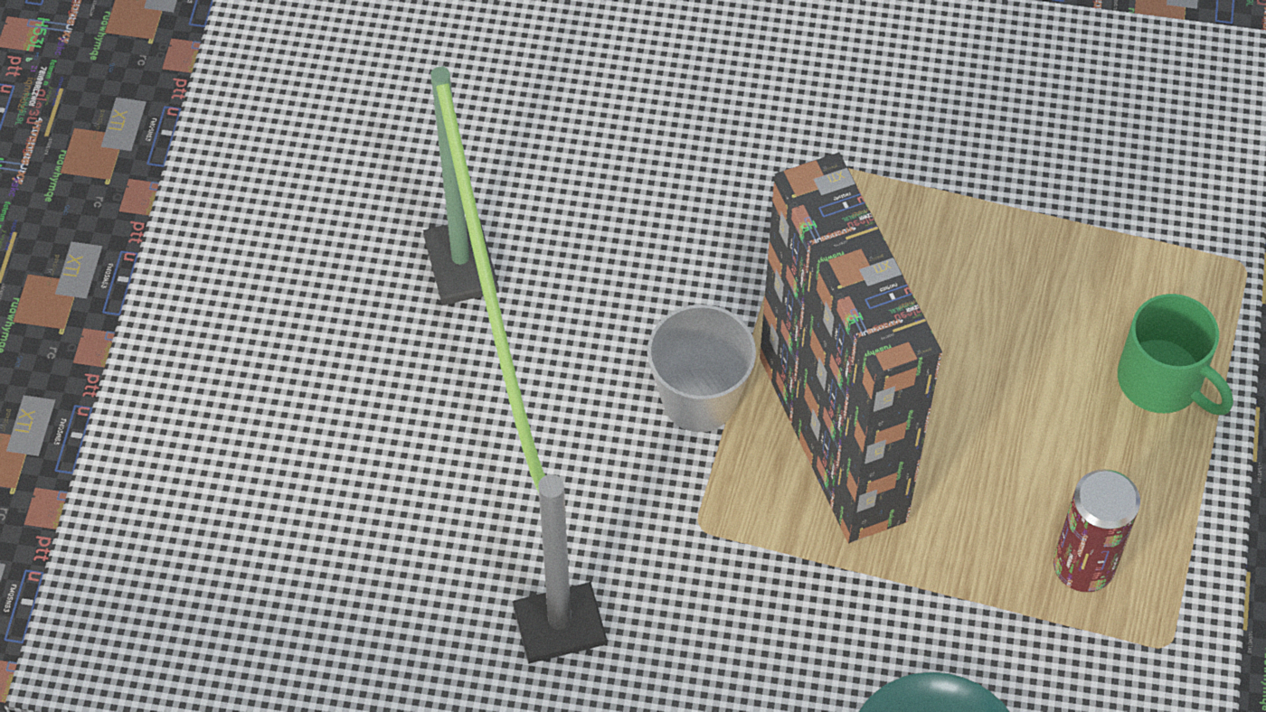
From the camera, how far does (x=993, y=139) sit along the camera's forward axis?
2.50 metres

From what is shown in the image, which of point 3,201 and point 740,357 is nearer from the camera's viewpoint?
point 740,357

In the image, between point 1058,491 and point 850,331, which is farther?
point 1058,491

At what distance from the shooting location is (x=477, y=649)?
2247mm

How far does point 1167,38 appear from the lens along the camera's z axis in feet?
8.37

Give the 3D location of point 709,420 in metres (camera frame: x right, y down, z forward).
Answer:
(0.066, 0.056, 2.318)

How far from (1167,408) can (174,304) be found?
88.3 centimetres

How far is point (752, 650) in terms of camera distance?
7.369ft

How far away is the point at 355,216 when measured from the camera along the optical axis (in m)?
2.46

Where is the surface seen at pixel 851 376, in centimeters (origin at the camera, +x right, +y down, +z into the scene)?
(17.0, 1.6, 210.0)

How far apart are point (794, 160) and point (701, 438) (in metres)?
0.30

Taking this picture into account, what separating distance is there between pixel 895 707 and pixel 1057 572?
0.613ft

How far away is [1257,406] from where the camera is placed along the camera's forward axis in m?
3.32

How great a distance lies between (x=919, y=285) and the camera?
2.42 metres

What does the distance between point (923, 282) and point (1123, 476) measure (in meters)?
0.32

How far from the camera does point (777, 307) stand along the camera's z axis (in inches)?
88.85

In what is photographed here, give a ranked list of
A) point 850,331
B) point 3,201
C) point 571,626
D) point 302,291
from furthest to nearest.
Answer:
point 3,201 > point 302,291 > point 571,626 > point 850,331
